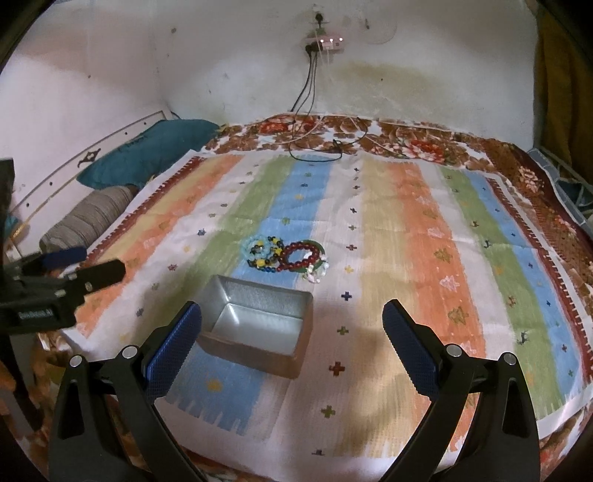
Which is farther out, the spot at (212,192) or the spot at (422,373)?

The spot at (212,192)

Compute the depth of the spot at (287,272) in camera coordinates.

39 cm

What margin of depth does the spot at (219,231) have over the spot at (296,334)?

19 cm

Taking depth into account, what's the distance between the spot at (219,231) and the spot at (208,386)?

33 cm

How far is the spot at (422,373) to the spot at (463,277)?

37 cm

